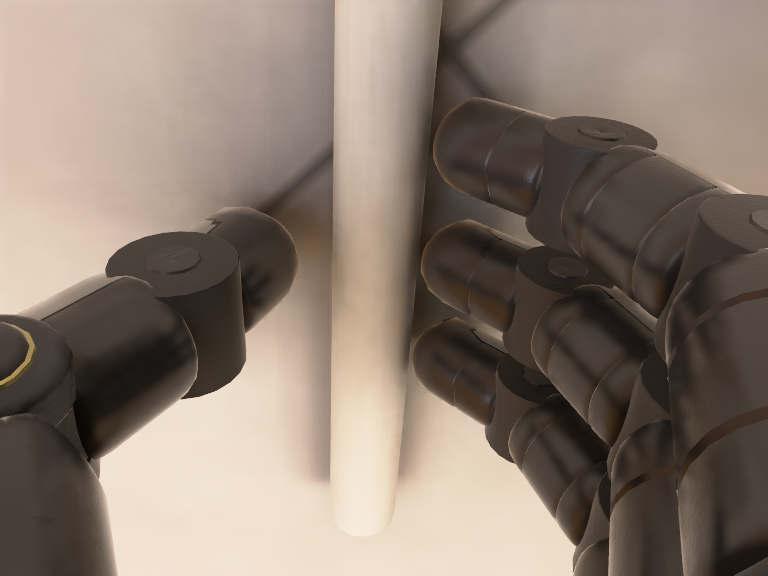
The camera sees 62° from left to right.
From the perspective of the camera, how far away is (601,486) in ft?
0.414

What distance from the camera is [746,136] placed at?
0.161 metres

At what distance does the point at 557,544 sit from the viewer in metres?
0.251

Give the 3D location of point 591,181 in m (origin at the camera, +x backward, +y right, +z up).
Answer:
(-0.112, 0.036, 0.019)

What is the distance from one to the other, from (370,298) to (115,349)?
0.215 ft

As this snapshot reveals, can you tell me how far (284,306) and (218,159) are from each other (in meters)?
0.047

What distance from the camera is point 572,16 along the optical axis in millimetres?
144

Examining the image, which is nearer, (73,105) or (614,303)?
(614,303)

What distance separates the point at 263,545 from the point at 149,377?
0.156 metres

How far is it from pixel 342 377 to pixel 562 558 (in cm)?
14.3

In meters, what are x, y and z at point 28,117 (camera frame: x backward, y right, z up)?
(-0.152, -0.085, 0.041)

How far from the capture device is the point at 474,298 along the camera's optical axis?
0.479 feet

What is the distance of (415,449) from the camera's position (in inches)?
8.61

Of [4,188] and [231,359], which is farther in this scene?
[4,188]

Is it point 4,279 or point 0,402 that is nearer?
point 0,402

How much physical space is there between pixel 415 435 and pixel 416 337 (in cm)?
4.2

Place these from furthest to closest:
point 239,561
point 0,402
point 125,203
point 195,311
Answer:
point 239,561 → point 125,203 → point 195,311 → point 0,402

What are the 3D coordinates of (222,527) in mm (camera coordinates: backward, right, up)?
(-238, -60, -89)

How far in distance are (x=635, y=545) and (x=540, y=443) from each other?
5.5 centimetres

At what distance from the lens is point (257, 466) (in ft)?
0.723

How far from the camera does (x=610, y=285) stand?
134 mm

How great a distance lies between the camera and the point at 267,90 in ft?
0.494

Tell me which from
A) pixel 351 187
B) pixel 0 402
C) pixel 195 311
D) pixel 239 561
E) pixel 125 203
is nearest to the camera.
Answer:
pixel 0 402
